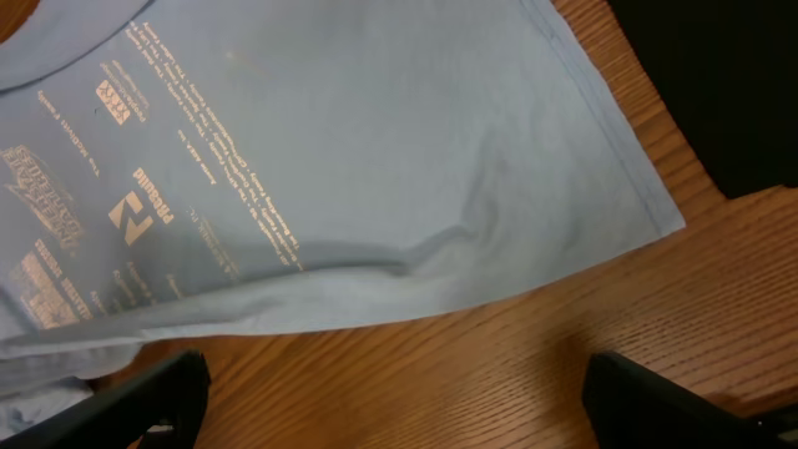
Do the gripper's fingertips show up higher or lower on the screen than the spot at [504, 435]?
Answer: Higher.
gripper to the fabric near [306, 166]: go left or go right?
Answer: Left.
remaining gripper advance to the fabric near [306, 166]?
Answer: 23.4 centimetres.
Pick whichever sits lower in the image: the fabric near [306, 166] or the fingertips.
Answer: The fingertips.
